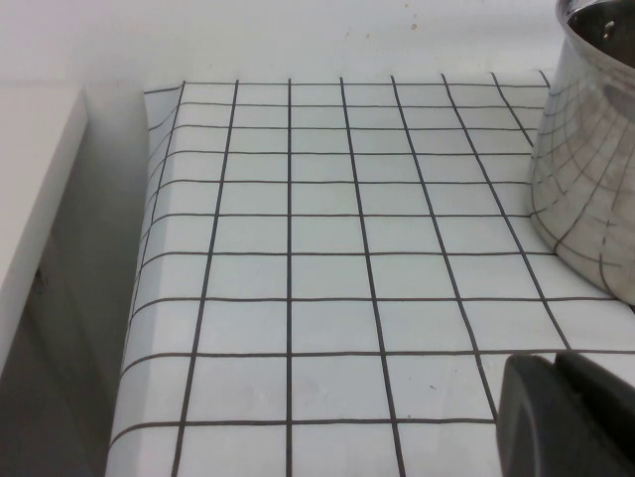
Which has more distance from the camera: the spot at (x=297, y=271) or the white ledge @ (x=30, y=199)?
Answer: That's the white ledge @ (x=30, y=199).
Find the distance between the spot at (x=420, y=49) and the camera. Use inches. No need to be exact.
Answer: Depth: 23 in.
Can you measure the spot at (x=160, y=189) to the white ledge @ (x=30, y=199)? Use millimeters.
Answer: 88 mm
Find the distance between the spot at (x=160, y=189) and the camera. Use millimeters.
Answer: About 445 mm.
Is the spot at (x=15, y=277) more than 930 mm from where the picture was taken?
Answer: No
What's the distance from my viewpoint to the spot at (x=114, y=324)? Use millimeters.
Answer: Maybe 738 mm.
